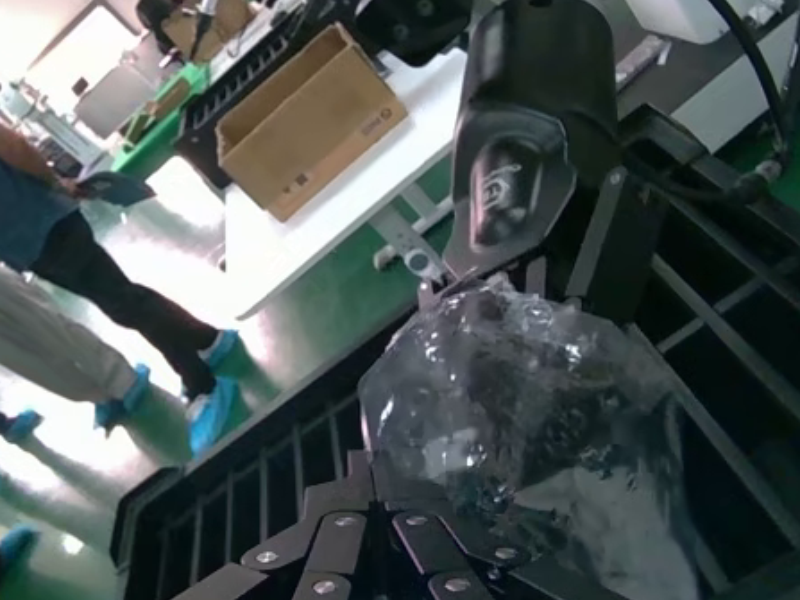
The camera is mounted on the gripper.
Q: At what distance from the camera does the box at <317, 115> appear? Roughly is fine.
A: 117 cm
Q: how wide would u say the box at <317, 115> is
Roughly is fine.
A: 30 cm
